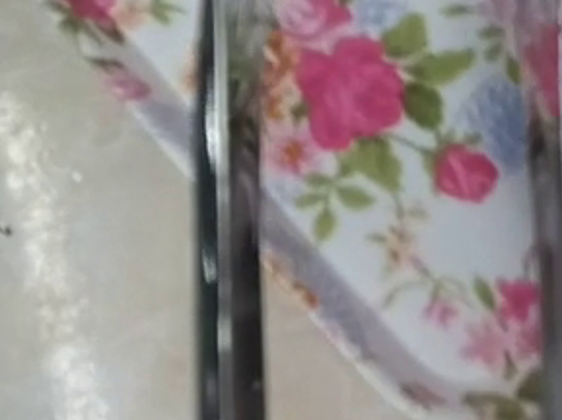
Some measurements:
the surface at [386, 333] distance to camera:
7.6 inches
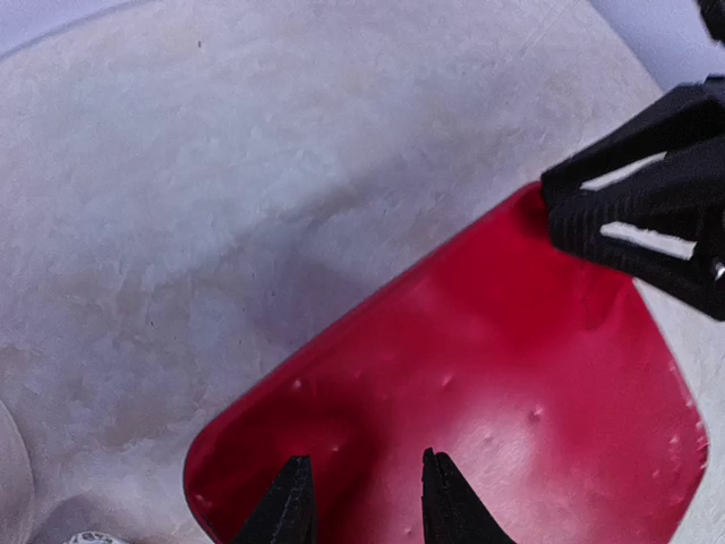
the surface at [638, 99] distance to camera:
12.9 inches
